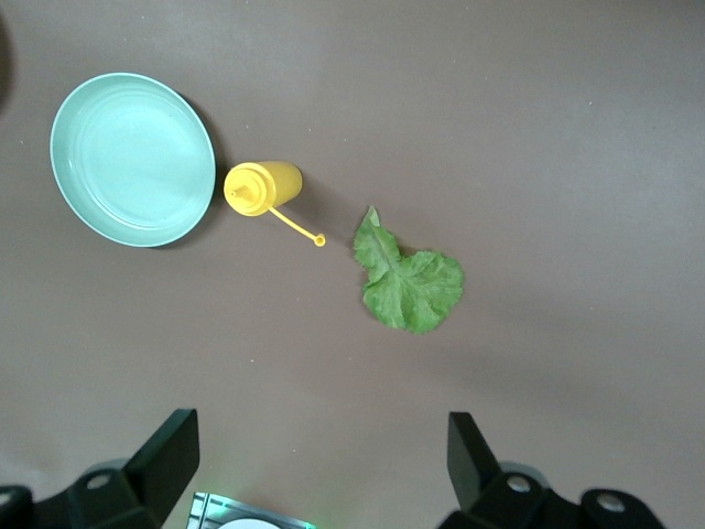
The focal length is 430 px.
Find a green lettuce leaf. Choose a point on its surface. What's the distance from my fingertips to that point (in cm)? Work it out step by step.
Where the fingertips would meet: at (327, 421), depth ≈ 16.4 cm
Green lettuce leaf: at (410, 292), depth ≈ 53.1 cm
Forward = object depth − fingertip depth = 53.1 − 16.4 = 36.7 cm
Right of the fingertips ≈ 7.9 cm
Down from the fingertips ≈ -2.7 cm
Straight-line distance = √(forward² + right² + down²) = √(36.7² + 7.9² + (-2.7)²) = 37.6 cm
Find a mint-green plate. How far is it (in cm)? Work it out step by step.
Pixel: (133, 160)
Edge pixels: (69, 96), (196, 223)
Size in the image = √((196 − 69)² + (223 − 96)²) = 180 px
True size ≈ 19.8 cm
Depth = focal length × true size ÷ size in the image = 430 × 19.8 ÷ 180 = 47.3 cm
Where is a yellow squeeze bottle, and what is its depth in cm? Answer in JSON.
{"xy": [260, 186], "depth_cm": 37.0}
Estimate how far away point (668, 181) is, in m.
0.488
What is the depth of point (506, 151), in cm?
49.1
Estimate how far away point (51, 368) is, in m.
0.606
